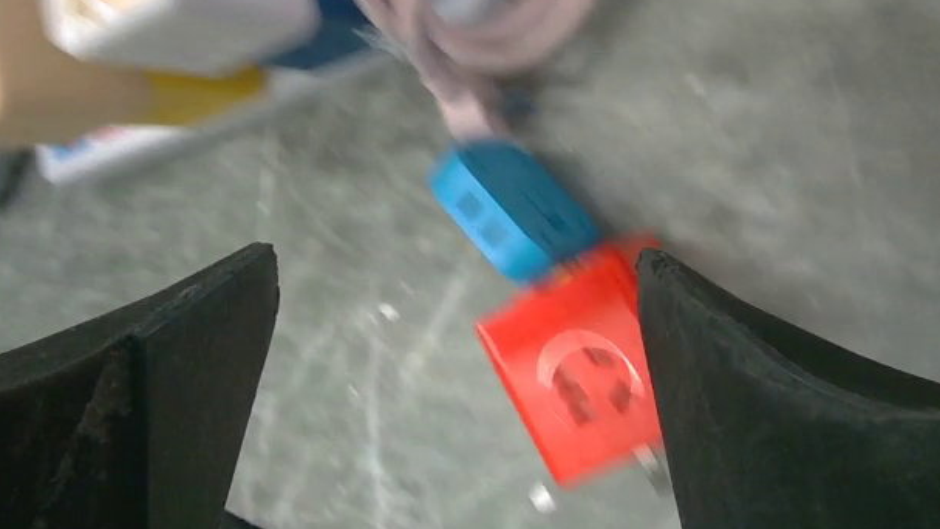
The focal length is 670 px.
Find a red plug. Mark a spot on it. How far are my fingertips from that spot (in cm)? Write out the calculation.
Where the fingertips would meet: at (454, 257), depth ≈ 14.9 cm
Red plug: at (561, 339), depth ≈ 21.6 cm
Forward = object depth − fingertip depth = 21.6 − 14.9 = 6.7 cm
Right of the fingertips ≈ 3.2 cm
Down from the fingertips ≈ 3.5 cm
Distance = √(forward² + right² + down²) = √(6.7² + 3.2² + 3.5²) = 8.2 cm
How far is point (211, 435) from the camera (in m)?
0.112
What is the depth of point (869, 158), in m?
0.229
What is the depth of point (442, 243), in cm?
30.6
